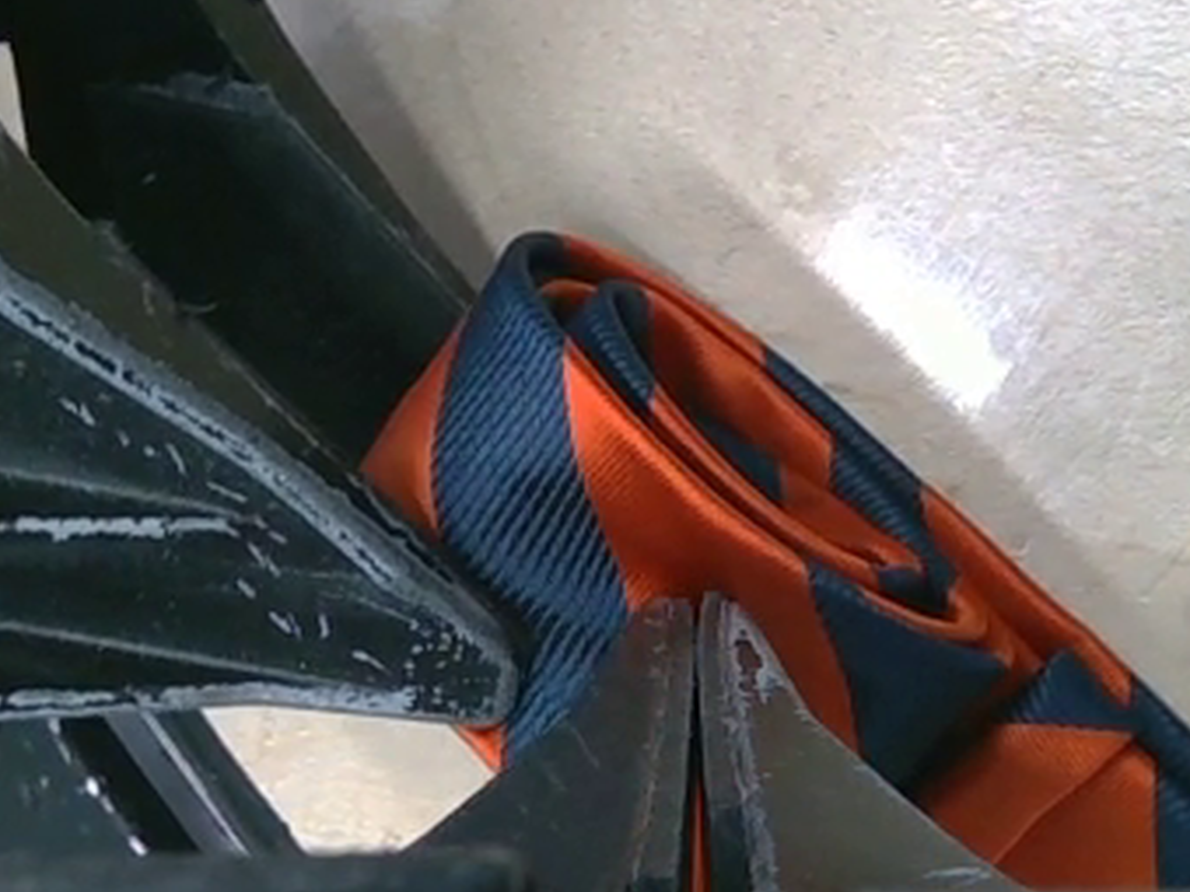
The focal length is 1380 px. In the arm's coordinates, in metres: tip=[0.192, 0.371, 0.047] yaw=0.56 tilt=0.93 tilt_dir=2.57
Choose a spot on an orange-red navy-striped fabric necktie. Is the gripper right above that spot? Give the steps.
Orange-red navy-striped fabric necktie: pixel (607, 452)
Where the gripper would land: (832, 589)
Error right in the picture ≈ -0.007 m
Error up in the picture ≈ 0.020 m
Picture right, in the arm's axes = (cos(yaw), sin(yaw)) = (cos(0.56), sin(0.56)) = (0.847, 0.531)
Picture up, in the arm's axes = (-sin(yaw), cos(yaw)) = (-0.531, 0.847)
Move = error right × picture right + error up × picture up = -0.007 × (0.847, 0.531) + 0.020 × (-0.531, 0.847) = (-0.017, 0.013) m
Target = tip + move = (0.192, 0.371) + (-0.017, 0.013) = (0.175, 0.384) m
Distance to move = √((-0.017)² + 0.013²) = 0.021 m
Lined up (within 0.02 m)? 0.021 ≥ 0.02, so no
